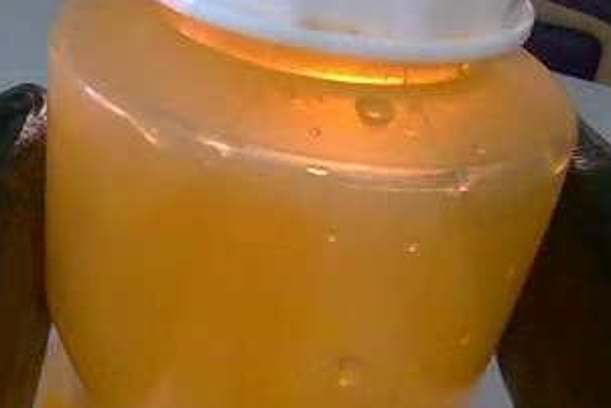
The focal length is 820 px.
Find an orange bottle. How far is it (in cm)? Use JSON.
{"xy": [301, 279], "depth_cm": 6.4}
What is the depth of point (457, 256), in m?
0.07
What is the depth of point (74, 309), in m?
0.08
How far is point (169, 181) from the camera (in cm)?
6.3
